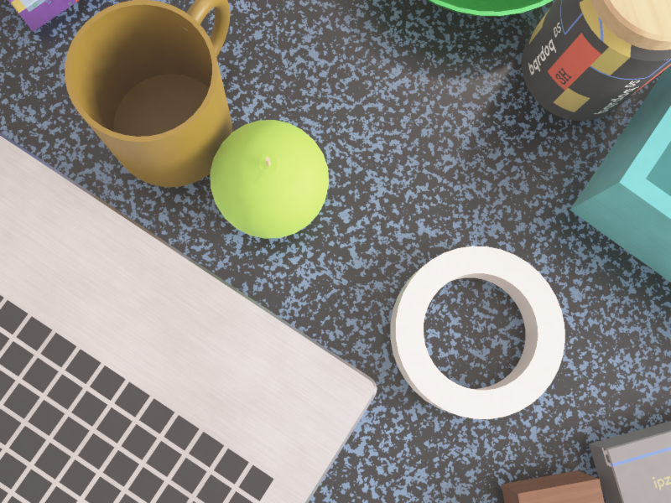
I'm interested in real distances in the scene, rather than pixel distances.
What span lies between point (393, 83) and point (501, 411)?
240 millimetres

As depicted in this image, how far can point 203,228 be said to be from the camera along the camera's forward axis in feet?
1.542

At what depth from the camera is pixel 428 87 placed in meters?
0.497

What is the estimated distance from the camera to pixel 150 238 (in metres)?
0.455

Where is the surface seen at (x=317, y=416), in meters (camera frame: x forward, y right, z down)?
(0.443, -0.012, 0.106)

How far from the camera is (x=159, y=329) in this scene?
0.445m

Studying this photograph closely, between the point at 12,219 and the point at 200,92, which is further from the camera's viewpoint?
the point at 200,92

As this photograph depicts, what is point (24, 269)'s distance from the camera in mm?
446

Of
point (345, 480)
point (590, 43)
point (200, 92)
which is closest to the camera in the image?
point (590, 43)

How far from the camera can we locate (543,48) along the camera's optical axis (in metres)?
0.457

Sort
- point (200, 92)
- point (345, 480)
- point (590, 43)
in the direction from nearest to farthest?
point (590, 43), point (345, 480), point (200, 92)

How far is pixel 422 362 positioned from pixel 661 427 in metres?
0.167

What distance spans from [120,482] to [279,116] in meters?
0.265

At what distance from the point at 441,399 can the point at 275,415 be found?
10.7 cm

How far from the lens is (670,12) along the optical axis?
38.1 centimetres

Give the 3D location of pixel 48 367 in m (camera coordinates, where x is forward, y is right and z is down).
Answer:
(0.436, -0.183, 0.074)

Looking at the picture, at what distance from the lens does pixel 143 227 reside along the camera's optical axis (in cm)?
45.7

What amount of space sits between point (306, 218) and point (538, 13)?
24.6 cm

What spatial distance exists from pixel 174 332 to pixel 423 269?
0.168 meters

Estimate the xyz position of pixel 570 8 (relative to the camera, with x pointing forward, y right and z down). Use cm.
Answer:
(41.2, 14.1, -14.6)

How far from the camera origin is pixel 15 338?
439mm

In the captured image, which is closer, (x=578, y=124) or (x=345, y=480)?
(x=345, y=480)
